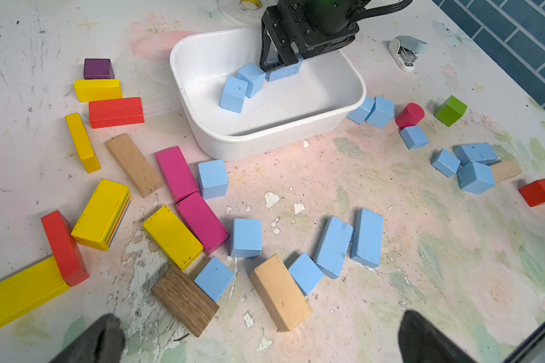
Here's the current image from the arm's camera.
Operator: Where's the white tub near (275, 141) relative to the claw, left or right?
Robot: right
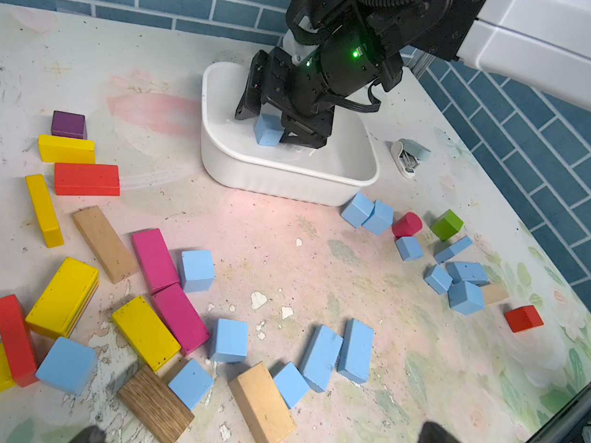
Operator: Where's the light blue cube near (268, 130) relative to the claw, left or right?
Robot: right
